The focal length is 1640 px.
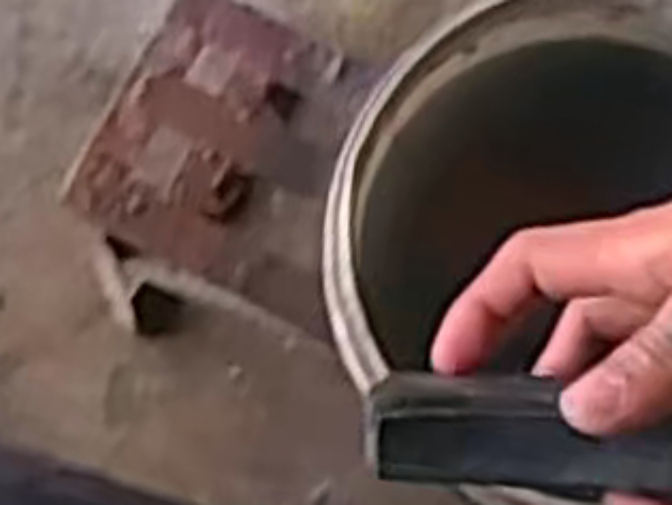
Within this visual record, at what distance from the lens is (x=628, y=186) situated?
985mm

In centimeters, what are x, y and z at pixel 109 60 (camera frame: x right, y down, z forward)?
(-26.2, -22.2, 189.1)

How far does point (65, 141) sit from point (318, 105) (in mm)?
724

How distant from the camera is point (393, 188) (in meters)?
0.967

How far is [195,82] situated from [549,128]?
34.2cm

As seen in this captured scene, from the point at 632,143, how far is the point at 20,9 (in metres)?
1.136

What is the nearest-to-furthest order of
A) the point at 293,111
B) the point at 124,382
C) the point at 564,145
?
the point at 564,145 → the point at 293,111 → the point at 124,382

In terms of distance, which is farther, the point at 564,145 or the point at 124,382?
the point at 124,382

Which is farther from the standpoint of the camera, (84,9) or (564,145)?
(84,9)

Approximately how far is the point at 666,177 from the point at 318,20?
99.2 cm

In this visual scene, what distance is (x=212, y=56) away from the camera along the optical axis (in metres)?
1.230

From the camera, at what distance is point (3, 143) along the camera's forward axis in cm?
188.6

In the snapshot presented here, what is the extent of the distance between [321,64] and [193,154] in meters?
0.119

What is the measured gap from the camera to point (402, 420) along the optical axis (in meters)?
0.437

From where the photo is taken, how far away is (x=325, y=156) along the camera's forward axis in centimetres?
122.3

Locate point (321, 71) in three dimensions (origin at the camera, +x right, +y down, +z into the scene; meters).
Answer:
(-0.011, -0.136, 1.238)

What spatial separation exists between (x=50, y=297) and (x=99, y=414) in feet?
0.525

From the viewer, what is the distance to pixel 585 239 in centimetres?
48.1

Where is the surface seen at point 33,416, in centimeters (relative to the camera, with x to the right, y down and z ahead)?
(-33.6, 18.2, 180.8)

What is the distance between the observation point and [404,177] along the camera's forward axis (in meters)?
0.969

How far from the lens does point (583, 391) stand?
0.419 m

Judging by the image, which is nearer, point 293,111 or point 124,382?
point 293,111

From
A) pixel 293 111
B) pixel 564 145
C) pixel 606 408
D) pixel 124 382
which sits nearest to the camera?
pixel 606 408
